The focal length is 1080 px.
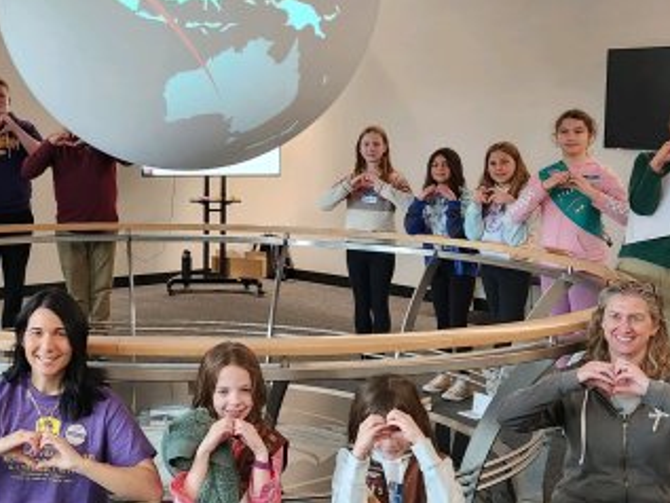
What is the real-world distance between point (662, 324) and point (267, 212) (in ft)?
28.2

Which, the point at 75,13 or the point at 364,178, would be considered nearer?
the point at 75,13

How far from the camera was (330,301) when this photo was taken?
10.5m

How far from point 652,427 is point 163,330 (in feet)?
16.7

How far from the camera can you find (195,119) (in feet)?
10.3

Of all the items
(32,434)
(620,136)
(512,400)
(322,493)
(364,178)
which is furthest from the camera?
(620,136)

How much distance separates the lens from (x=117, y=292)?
1095cm

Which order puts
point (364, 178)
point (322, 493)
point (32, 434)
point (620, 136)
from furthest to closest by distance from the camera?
point (620, 136) > point (364, 178) > point (322, 493) > point (32, 434)

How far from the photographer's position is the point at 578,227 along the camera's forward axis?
242 inches

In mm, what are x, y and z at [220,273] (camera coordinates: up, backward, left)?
(-231, -11283, 1201)

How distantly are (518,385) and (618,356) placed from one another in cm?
38

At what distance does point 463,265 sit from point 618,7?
11.1 feet

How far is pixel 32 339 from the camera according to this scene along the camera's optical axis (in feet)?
9.99

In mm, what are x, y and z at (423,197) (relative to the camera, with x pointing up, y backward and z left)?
(368, -7494, -583)

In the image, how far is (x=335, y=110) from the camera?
11526 mm

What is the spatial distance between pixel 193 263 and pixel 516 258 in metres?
7.13

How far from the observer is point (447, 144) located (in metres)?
10.7

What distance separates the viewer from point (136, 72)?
3.03 metres

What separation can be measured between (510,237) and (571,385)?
271 centimetres

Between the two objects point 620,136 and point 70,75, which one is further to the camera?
point 620,136

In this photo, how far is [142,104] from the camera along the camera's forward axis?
309cm

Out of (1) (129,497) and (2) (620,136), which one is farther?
(2) (620,136)

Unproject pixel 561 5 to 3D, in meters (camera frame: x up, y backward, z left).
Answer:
(2.14, -9.73, -1.93)
